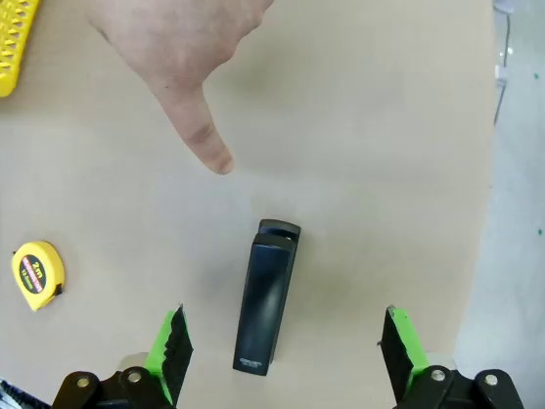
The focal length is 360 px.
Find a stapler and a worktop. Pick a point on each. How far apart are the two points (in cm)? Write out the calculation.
Stapler: pixel (264, 296), depth ≈ 23.5 cm
Worktop: pixel (380, 110), depth ≈ 27.0 cm
Offset in the image plane ≈ 16.5 cm
Depth offset = 27.0 - 23.5 = 3.5 cm
Total distance = sqrt(offset in the image plane^2 + depth offset^2) = sqrt(16.5^2 + 3.5^2) = 16.9 cm
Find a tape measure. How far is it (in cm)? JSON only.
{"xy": [37, 274], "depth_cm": 28.0}
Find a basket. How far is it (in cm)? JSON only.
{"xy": [3, 22], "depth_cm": 23.3}
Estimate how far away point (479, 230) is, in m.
0.27
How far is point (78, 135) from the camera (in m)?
0.29
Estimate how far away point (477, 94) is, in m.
0.26
